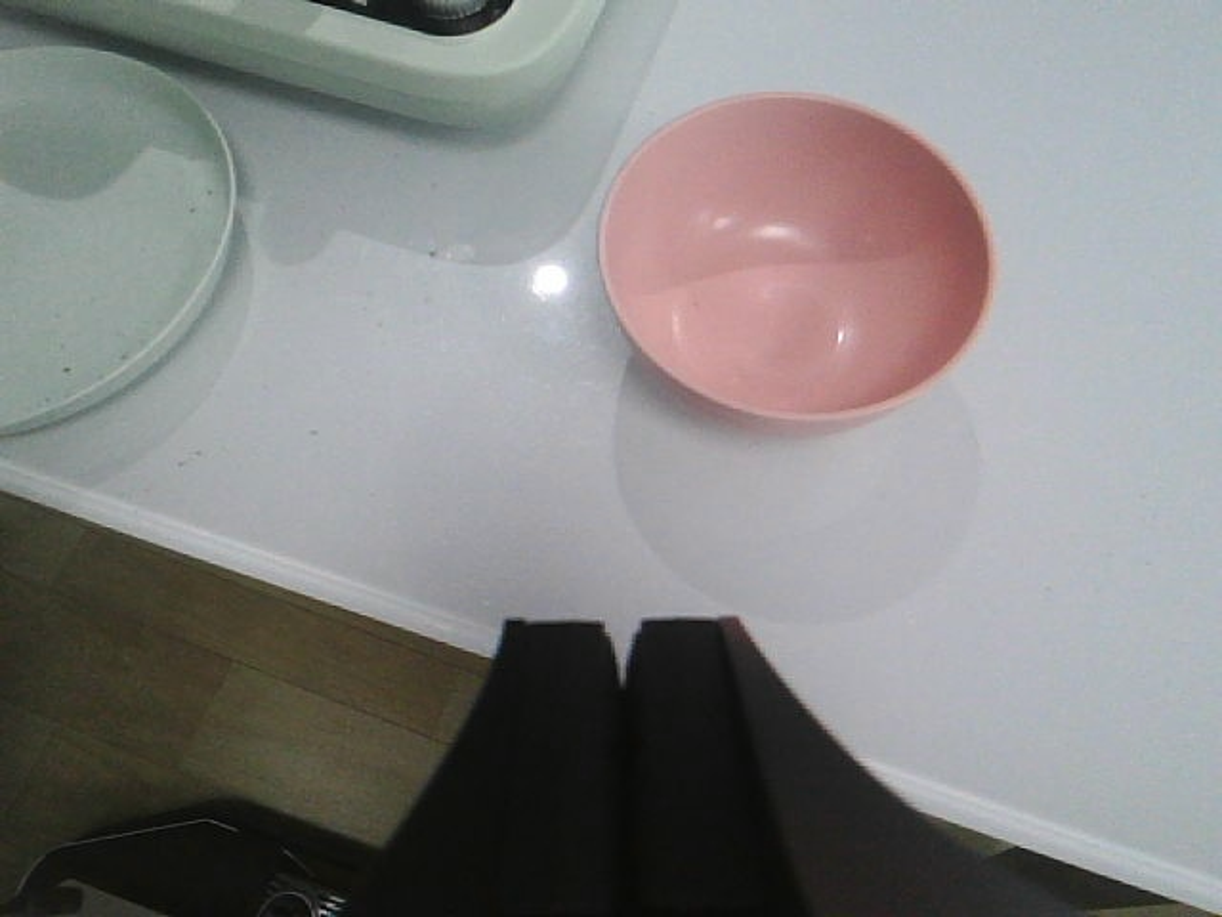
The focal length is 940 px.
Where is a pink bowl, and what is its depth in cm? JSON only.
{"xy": [795, 256], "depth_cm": 38.1}
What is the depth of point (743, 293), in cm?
37.4
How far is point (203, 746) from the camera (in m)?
1.059
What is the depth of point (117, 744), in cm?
106.5
